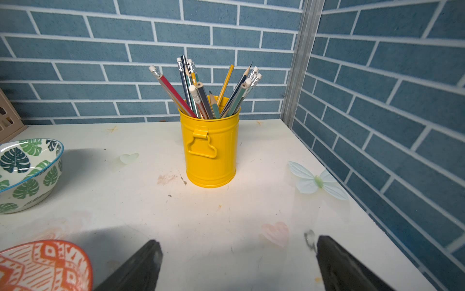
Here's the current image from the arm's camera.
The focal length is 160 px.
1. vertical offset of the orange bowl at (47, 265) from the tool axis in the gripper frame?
Down 0.052 meters
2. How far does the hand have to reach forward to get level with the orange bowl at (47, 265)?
0.018 meters
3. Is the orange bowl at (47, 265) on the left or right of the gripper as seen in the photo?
Left
